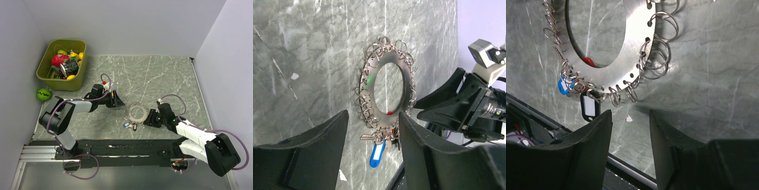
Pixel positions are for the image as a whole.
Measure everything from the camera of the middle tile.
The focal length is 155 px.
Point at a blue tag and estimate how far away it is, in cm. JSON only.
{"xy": [377, 153], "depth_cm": 25.0}
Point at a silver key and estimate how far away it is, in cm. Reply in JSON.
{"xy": [367, 137], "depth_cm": 23.0}
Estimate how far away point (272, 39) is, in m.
0.125
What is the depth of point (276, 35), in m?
0.126
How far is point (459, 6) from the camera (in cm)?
55.7
